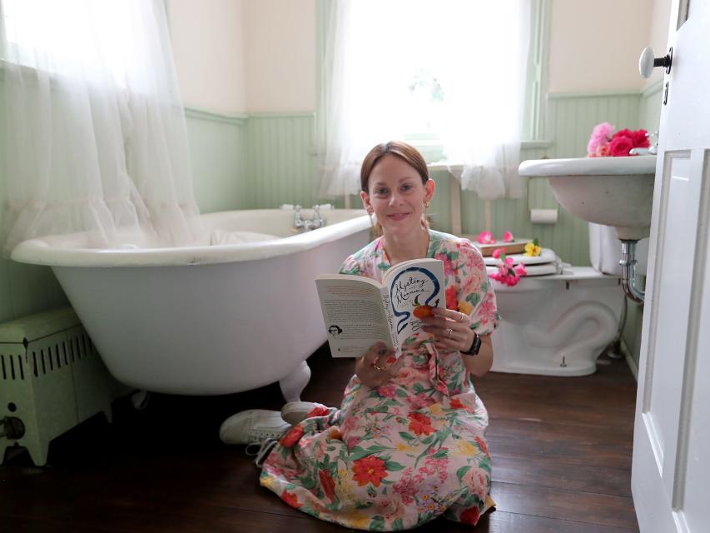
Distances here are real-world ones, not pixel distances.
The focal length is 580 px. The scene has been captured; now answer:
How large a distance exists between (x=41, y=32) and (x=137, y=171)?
488mm

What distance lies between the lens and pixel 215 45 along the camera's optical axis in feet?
9.56

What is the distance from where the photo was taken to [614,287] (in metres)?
2.28

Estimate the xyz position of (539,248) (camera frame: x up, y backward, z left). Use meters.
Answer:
(0.07, -2.42, -0.77)

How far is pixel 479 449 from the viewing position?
134 cm

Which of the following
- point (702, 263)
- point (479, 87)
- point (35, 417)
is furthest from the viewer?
point (479, 87)

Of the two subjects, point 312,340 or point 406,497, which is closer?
point 406,497

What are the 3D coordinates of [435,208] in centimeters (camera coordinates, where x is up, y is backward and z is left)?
(30, -302, -42)

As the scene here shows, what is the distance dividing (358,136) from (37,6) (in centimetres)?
157

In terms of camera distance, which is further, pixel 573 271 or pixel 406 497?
pixel 573 271

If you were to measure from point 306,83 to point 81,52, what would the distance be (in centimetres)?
151

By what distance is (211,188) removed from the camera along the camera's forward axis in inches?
116

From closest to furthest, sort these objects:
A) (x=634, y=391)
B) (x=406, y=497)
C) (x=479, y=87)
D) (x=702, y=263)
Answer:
1. (x=702, y=263)
2. (x=406, y=497)
3. (x=634, y=391)
4. (x=479, y=87)

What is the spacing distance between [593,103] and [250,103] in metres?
1.80

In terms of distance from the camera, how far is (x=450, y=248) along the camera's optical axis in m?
1.41

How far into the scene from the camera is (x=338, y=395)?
205 cm

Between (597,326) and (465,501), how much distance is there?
128 cm

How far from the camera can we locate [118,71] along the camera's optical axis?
1931 millimetres

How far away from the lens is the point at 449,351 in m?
1.43

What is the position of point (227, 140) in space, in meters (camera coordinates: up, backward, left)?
(0.67, -3.09, 0.68)

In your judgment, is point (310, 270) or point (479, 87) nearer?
point (310, 270)

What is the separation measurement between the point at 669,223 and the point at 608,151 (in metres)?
0.69

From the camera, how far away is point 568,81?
2758mm
